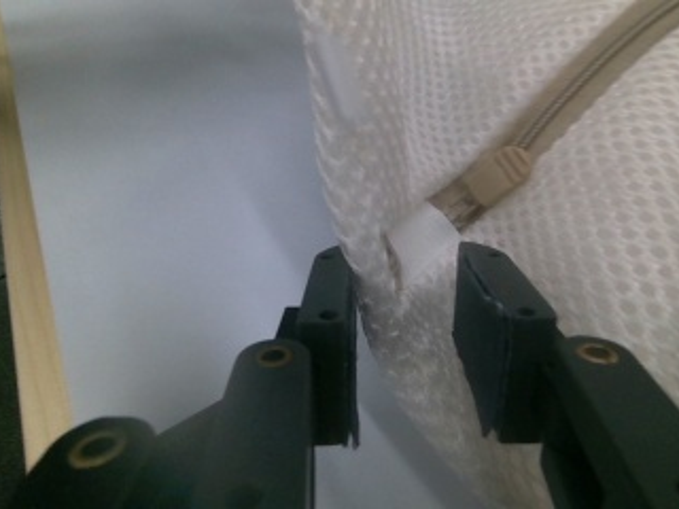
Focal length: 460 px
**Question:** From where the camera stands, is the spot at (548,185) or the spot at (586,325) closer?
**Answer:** The spot at (586,325)

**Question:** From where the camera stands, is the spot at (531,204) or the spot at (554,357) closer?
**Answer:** The spot at (554,357)

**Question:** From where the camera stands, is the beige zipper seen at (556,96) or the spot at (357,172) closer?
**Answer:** The spot at (357,172)

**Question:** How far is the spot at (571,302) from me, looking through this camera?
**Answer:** 121 millimeters

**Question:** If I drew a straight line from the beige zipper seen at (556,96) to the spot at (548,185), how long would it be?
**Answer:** 38 millimeters

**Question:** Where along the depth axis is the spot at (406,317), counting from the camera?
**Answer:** 123 millimeters

